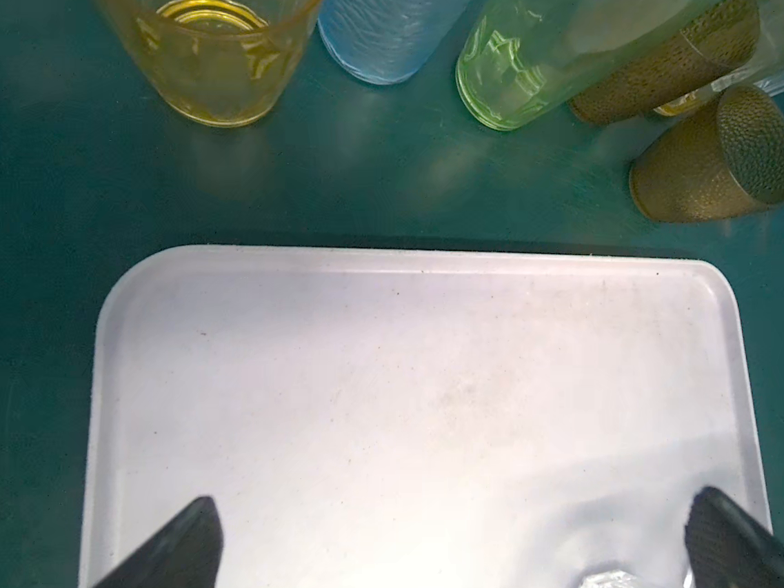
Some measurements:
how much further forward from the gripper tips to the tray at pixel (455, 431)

I'd say 116 millimetres.

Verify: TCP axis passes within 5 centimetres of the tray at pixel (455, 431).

no

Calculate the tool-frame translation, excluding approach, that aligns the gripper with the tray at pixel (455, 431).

Move 4 millimetres right and 101 millimetres down.

